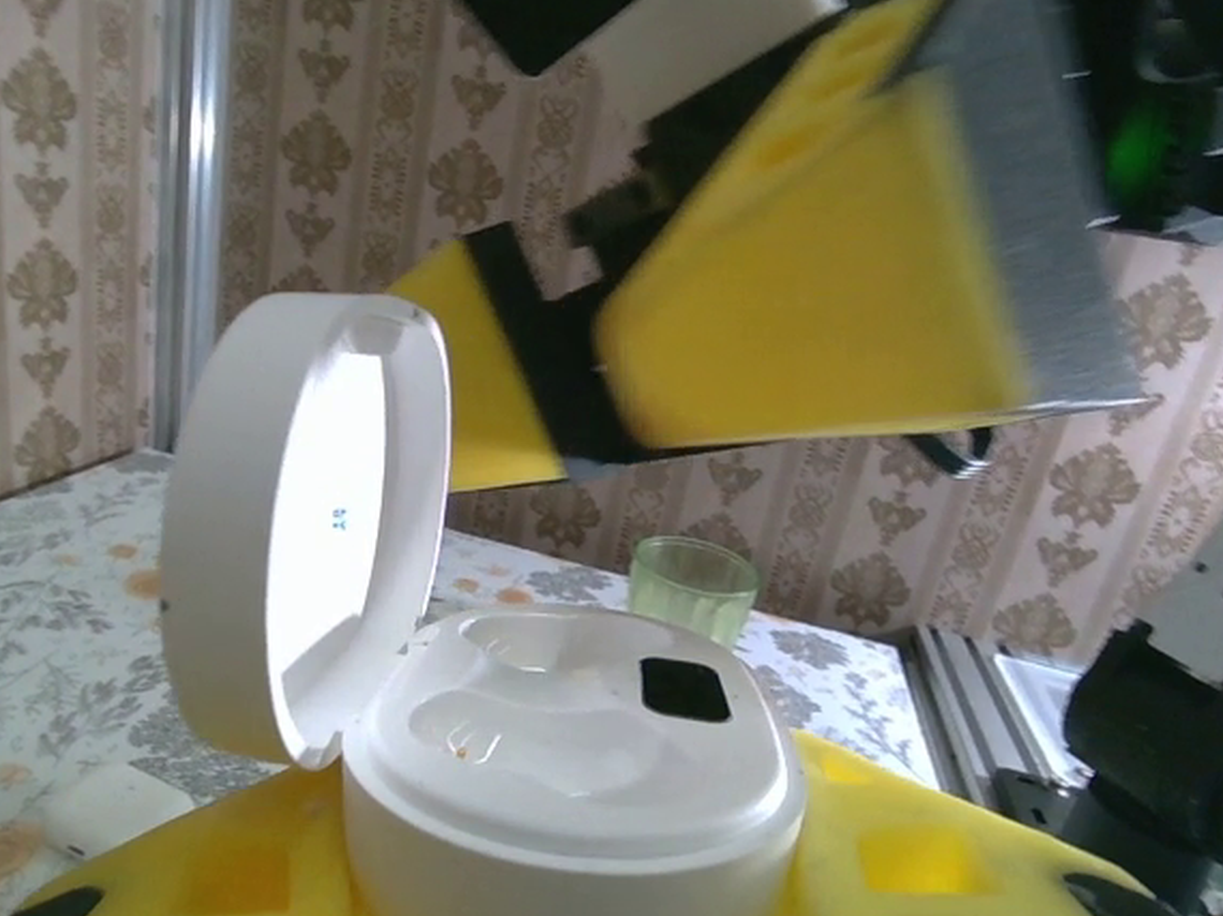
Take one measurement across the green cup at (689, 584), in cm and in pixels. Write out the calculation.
Actual span ≈ 7.8 cm
Edge pixels: (633, 563), (751, 607)
Span in the image = √((751 − 633)² + (607 − 563)²) = 126 px
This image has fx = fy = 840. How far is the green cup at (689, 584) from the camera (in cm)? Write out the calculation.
Depth = focal length × actual span / span in the image = 840 × 7.8 / 126 = 52.0 cm
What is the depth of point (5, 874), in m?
0.341
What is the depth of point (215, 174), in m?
0.761
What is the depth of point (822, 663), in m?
0.641
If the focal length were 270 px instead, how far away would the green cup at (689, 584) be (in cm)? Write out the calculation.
Depth = focal length × actual span / span in the image = 270 × 7.8 / 126 = 16.7 cm
